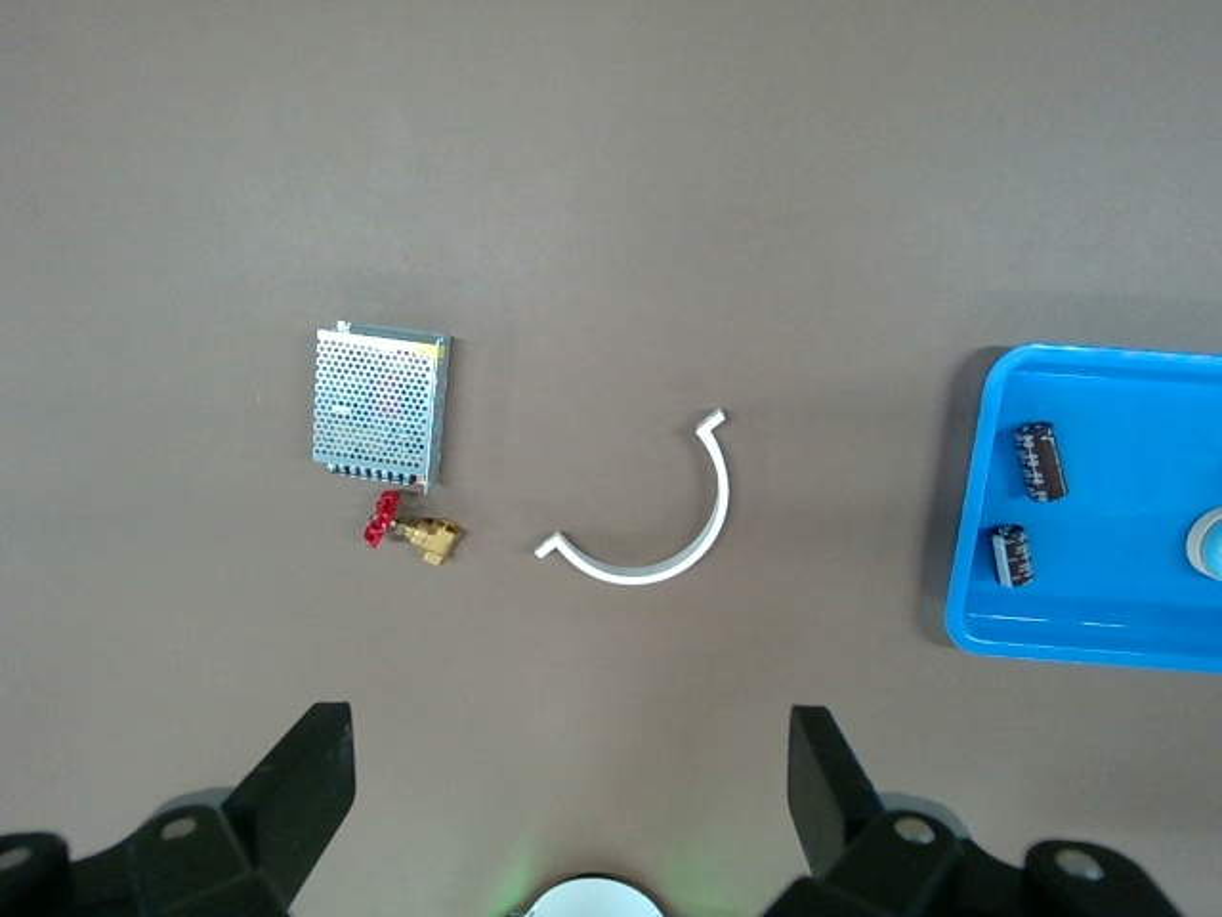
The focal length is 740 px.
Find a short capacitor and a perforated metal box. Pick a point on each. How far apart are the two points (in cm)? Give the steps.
Short capacitor: at (1041, 467), depth ≈ 59.3 cm
Perforated metal box: at (379, 377), depth ≈ 59.9 cm
Gap in the image plane ≈ 54.0 cm
Depth gap = 59.9 - 59.3 = 0.6 cm
Distance = sqrt(gap in the image plane^2 + depth gap^2) = sqrt(54.0^2 + 0.6^2) = 54.0 cm
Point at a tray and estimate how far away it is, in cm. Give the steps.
Pixel: (1117, 597)
Edges: (1082, 661), (1103, 350)
Span in the image = sqrt((1103 - 1082)^2 + (661 - 350)^2) = 312 px
True span ≈ 26.3 cm
Depth = focal length * true span / span in the image = 740 * 26.3 / 312 = 62.4 cm
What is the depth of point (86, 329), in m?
0.64
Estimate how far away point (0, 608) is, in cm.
69.6
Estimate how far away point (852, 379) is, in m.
0.61
